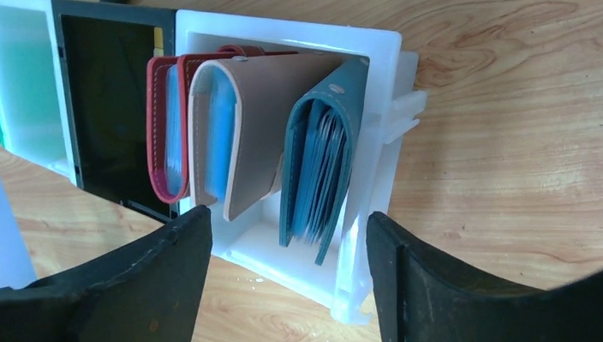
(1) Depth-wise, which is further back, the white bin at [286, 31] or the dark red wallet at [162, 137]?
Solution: The dark red wallet.
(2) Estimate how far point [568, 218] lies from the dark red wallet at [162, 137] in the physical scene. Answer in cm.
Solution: 21.6 cm.
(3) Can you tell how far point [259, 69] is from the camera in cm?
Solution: 16.0 cm.
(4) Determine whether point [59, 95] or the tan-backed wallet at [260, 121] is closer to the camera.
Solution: The tan-backed wallet at [260, 121].
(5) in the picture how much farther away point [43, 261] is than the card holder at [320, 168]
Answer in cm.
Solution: 44.7 cm.
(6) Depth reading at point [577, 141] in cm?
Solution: 18.0 cm.
